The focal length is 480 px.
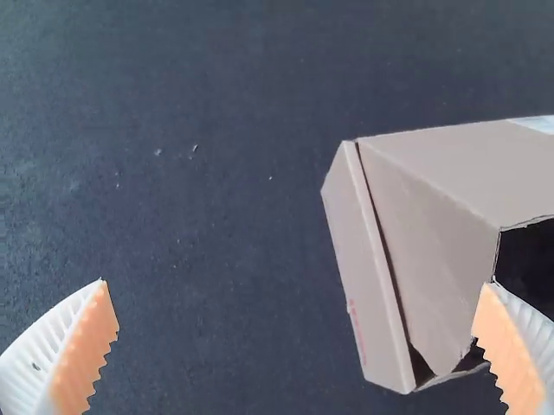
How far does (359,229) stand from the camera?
23.9 centimetres

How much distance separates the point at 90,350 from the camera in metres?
0.107

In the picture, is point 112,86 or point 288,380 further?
point 112,86

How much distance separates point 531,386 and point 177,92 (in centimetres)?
30.4

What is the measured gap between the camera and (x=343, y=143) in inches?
9.22

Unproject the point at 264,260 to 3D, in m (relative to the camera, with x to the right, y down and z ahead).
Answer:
(-0.022, 0.028, 0.305)

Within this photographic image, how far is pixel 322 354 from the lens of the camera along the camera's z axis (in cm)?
29.4

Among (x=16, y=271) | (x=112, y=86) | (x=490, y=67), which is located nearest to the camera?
(x=16, y=271)

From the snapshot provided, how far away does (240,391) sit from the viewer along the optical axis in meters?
0.283

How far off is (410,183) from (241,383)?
0.173 meters

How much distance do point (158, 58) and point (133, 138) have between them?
0.068m

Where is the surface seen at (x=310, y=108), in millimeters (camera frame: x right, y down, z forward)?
(8, -76, 333)

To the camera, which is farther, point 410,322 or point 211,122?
point 211,122

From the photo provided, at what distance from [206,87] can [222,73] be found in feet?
0.055

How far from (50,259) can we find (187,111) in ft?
0.473

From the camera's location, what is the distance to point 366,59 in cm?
34.8

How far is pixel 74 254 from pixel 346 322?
18.8 cm

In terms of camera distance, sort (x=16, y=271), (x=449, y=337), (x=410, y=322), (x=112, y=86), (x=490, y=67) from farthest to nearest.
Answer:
1. (x=490, y=67)
2. (x=112, y=86)
3. (x=16, y=271)
4. (x=410, y=322)
5. (x=449, y=337)

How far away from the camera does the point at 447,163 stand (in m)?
0.190

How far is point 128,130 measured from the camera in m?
0.316

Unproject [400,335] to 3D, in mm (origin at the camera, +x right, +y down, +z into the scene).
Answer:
(47, 56, 213)

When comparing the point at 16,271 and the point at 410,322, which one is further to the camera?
the point at 16,271

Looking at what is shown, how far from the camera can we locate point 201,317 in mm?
292
